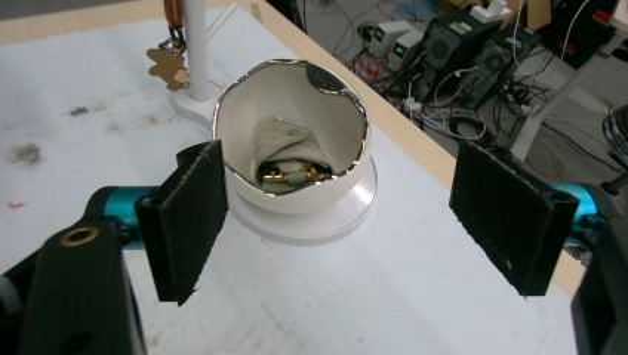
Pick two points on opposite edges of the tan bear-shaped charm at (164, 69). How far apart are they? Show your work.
Real size: about 3.6 cm
Endpoints: (150, 69), (184, 69)
Size in the image = 184 - 150 = 34 px
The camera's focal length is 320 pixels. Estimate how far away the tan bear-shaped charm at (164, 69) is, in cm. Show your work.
Depth = focal length * real size / size in the image = 320 * 3.6 / 34 = 33.9 cm
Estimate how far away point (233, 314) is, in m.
0.25
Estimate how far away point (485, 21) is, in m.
1.39
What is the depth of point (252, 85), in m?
0.29
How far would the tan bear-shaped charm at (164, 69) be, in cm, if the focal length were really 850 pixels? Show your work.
Depth = focal length * real size / size in the image = 850 * 3.6 / 34 = 90.0 cm
